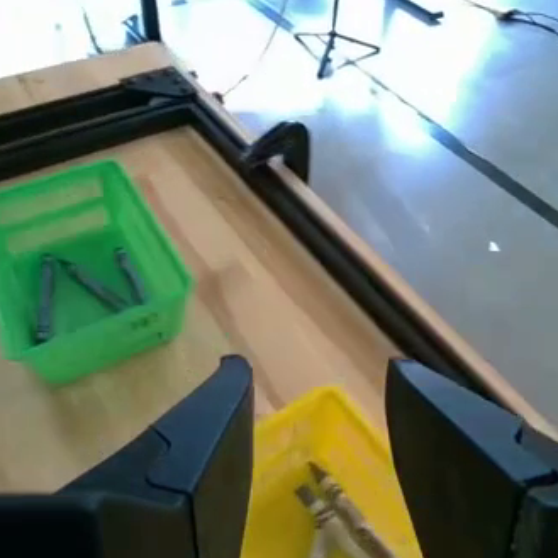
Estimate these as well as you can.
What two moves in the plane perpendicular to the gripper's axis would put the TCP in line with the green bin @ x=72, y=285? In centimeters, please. left 16.1 centimeters, down 8.6 centimeters
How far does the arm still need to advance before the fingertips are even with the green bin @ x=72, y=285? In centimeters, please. approximately 27.9 centimeters
